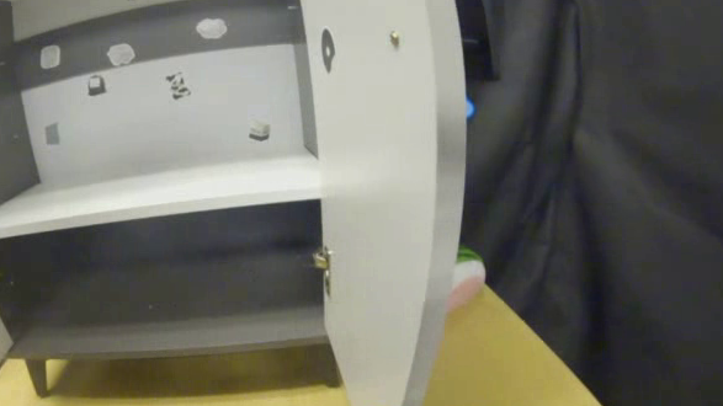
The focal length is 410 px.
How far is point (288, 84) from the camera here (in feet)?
2.032

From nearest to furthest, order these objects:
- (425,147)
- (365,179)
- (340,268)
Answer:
(425,147)
(365,179)
(340,268)

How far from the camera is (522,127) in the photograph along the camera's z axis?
863 mm

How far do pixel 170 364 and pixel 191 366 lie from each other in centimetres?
3.8

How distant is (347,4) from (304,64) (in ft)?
0.981

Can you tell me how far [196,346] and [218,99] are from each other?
1.433 ft

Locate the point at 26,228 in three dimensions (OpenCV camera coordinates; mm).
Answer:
(-376, 18, 329)

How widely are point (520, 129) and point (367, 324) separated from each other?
29.22 inches

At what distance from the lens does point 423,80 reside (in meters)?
0.165

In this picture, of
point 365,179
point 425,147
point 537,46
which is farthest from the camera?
point 537,46

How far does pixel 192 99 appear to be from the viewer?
579 millimetres

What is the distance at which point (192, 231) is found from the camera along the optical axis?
2.168 ft

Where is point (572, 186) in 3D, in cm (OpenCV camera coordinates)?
(57.5, -7.3, 95.4)

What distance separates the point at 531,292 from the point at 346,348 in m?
0.871

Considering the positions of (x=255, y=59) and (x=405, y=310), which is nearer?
(x=405, y=310)

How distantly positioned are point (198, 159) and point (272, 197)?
0.914 ft

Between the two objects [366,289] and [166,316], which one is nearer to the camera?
[366,289]

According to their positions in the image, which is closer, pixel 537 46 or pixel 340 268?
pixel 340 268

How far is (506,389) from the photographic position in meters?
0.531

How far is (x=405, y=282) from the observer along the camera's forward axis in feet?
0.708

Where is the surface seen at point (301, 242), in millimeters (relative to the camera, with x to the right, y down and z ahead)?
(-112, 85, 726)

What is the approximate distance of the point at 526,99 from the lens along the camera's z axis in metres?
0.841

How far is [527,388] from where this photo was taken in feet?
1.744
